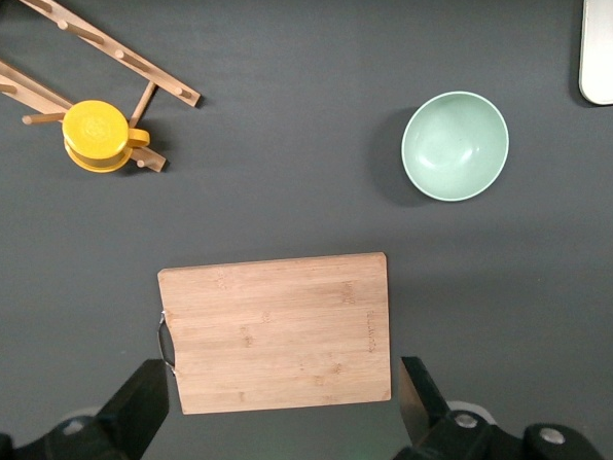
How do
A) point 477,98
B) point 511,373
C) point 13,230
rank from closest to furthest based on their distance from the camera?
1. point 477,98
2. point 13,230
3. point 511,373

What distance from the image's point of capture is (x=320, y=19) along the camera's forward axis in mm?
515

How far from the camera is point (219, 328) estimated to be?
1.947 feet

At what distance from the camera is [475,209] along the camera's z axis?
567 millimetres

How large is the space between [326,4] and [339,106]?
5.03 inches

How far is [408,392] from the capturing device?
135mm

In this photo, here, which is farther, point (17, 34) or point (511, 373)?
point (511, 373)

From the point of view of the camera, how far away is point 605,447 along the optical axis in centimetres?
65.0

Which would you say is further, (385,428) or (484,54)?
(385,428)

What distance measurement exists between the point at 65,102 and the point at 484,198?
585 millimetres

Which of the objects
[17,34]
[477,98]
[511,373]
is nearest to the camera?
[477,98]

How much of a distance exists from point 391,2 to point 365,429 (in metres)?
0.633

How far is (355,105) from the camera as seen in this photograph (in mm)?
538

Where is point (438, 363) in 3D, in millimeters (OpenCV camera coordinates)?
(207, 209, 619)

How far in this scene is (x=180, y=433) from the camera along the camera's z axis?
648 mm

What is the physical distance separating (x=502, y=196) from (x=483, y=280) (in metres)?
0.127

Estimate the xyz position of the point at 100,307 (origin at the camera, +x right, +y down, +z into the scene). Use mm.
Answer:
(-312, 117, 601)

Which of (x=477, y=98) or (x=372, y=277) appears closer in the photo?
(x=477, y=98)

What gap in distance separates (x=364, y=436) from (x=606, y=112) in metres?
0.600

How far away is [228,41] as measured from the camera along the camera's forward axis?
1.711 ft

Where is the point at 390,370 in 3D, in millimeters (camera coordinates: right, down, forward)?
(129, 217, 610)

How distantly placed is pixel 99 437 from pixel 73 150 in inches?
17.53

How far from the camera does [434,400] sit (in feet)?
0.383
